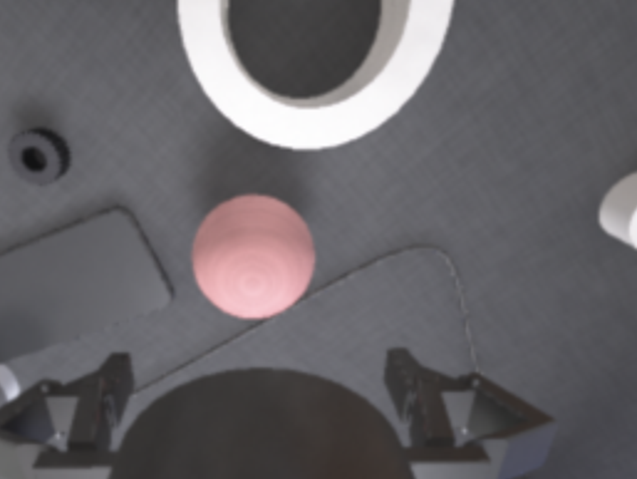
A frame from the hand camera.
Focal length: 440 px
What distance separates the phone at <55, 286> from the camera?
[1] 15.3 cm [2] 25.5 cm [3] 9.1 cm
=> [2] 25.5 cm
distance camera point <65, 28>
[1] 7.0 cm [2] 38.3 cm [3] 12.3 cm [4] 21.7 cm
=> [4] 21.7 cm
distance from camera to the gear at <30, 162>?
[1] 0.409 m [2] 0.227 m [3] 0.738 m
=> [2] 0.227 m
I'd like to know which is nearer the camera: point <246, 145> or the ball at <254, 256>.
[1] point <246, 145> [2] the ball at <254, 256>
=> [2] the ball at <254, 256>
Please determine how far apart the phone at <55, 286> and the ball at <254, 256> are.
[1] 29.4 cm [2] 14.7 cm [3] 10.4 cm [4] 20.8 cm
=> [2] 14.7 cm
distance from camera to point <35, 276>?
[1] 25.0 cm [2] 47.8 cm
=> [1] 25.0 cm
